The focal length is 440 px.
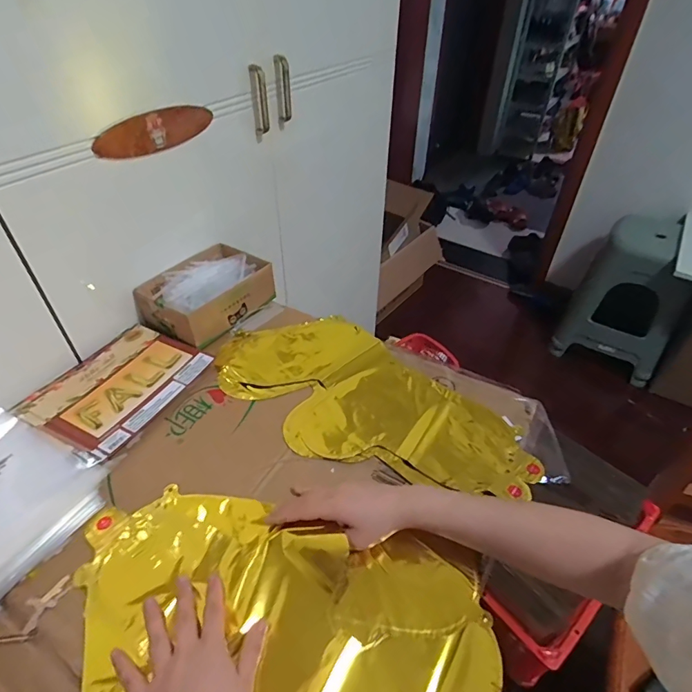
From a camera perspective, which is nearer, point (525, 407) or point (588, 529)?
point (588, 529)

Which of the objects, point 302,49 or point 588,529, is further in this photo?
point 302,49

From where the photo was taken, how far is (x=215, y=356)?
2.201 feet

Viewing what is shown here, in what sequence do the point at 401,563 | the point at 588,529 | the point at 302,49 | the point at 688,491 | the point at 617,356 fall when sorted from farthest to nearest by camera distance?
the point at 617,356 > the point at 302,49 > the point at 688,491 > the point at 401,563 > the point at 588,529

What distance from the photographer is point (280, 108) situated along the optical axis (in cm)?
81.0

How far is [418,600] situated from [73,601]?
331 mm

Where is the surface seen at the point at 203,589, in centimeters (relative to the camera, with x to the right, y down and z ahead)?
(-13.9, 23.7, 42.5)

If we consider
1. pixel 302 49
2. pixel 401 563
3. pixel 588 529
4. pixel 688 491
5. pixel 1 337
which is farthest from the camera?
pixel 302 49

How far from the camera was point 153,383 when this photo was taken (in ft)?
2.03

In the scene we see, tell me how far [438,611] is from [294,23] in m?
1.23

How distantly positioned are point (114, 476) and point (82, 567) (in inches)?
3.87

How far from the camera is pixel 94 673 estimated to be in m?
0.37

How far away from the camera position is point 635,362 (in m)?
1.95

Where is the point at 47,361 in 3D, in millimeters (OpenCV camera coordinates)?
(-437, 23, 644)

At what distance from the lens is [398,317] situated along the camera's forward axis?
2301 mm

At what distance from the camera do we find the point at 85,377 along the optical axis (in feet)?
2.06

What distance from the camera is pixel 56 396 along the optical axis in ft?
1.96

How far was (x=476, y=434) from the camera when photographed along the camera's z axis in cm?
57.5

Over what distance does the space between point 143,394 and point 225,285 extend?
0.723ft

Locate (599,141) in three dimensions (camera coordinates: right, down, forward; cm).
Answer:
(95.8, -77.3, 165.6)

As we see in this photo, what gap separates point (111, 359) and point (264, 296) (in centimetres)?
25.5

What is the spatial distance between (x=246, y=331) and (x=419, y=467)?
35.9cm

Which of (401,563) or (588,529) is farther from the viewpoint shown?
(401,563)
